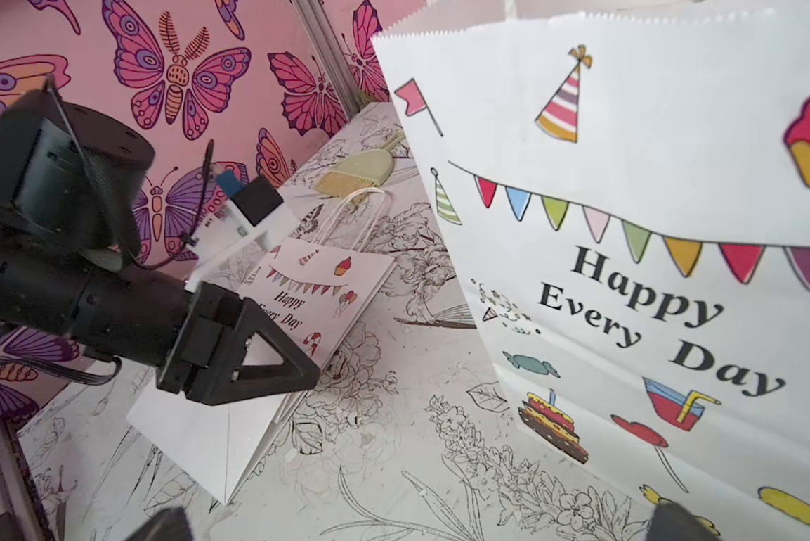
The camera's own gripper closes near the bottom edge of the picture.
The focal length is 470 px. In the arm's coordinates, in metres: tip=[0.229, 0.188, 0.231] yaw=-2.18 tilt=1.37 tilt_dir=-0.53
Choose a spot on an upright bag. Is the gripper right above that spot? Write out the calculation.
Upright bag: at (775, 260)
Where the gripper would land: below the image
Gap right in the image ≈ 0.096 m
Gap up in the image ≈ 0.057 m
Image right, in the arm's axes = (cos(yaw), sin(yaw)) = (cos(-2.18), sin(-2.18)) = (-0.572, -0.820)
Image up, in the arm's axes = (-sin(yaw), cos(yaw)) = (0.820, -0.572)
Move = gap right × image right + gap up × image up = 0.096 × (-0.572, -0.820) + 0.057 × (0.820, -0.572) = (-0.008, -0.111) m
Goal = tip + move = (0.229, 0.188) + (-0.008, -0.111) = (0.221, 0.077) m
Length of the move = √((-0.008)² + (-0.111)²) = 0.111 m
Lined up (within 0.02 m)? 0.111 ≥ 0.02, so no
